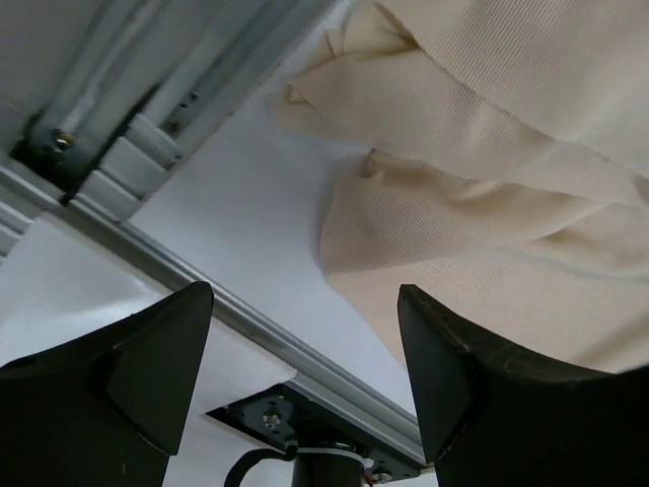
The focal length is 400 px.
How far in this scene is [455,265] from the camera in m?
0.20

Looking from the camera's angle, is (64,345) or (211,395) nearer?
(64,345)

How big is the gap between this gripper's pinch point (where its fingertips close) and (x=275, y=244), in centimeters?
6.3

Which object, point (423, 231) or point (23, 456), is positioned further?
point (423, 231)

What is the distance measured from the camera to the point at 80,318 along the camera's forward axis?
267 millimetres

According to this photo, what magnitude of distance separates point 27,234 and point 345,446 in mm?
280

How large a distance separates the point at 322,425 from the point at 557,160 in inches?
10.62

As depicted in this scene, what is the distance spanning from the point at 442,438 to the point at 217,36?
0.538 ft

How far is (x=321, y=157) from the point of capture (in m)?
0.17

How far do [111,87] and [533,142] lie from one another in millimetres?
204

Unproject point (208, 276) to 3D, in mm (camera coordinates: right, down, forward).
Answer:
(-63, 17, 232)

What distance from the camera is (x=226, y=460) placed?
43.2cm

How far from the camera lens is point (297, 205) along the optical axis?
189mm

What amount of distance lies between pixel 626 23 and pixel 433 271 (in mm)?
124

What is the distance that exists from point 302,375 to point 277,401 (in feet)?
0.09

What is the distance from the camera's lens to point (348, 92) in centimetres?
15.0

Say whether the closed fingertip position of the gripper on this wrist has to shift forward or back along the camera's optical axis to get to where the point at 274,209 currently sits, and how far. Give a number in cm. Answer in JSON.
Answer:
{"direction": "forward", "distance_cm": 4.3}

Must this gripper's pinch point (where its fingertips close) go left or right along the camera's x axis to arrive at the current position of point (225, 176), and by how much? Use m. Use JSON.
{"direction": "left", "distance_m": 0.036}

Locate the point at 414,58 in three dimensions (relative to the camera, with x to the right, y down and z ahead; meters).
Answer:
(0.034, -0.066, 0.139)

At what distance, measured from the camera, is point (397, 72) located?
14.3 centimetres

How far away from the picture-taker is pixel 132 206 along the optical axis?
0.719 ft

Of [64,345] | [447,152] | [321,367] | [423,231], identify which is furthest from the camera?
[321,367]

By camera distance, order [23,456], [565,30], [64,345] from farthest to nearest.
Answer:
[565,30]
[64,345]
[23,456]

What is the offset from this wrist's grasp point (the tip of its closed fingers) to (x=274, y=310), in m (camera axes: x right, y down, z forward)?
(-0.021, 0.022, 0.096)

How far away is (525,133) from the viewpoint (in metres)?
0.15

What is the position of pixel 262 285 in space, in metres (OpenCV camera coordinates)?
(-0.032, 0.022, 0.231)

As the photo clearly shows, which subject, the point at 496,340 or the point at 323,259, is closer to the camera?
the point at 496,340
